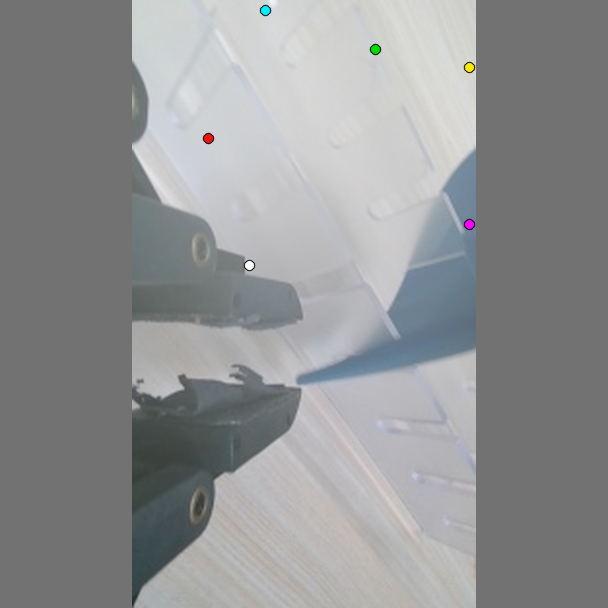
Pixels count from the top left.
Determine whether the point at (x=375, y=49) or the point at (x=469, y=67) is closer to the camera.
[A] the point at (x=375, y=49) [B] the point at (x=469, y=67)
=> A
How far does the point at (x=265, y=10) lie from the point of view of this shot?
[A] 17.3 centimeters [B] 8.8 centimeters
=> A
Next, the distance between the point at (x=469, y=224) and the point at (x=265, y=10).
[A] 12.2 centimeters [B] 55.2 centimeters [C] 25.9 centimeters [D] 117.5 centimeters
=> A
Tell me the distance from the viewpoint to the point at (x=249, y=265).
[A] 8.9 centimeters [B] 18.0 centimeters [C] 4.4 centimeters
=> B
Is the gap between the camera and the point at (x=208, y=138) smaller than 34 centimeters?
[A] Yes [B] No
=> A
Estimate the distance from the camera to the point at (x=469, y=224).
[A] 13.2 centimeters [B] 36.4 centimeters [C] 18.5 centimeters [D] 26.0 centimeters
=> C
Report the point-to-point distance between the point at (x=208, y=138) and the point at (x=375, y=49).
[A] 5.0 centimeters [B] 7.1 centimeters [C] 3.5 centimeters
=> B
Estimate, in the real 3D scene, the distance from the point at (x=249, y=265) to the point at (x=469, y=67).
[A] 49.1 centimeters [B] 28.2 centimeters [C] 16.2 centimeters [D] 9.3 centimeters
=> B
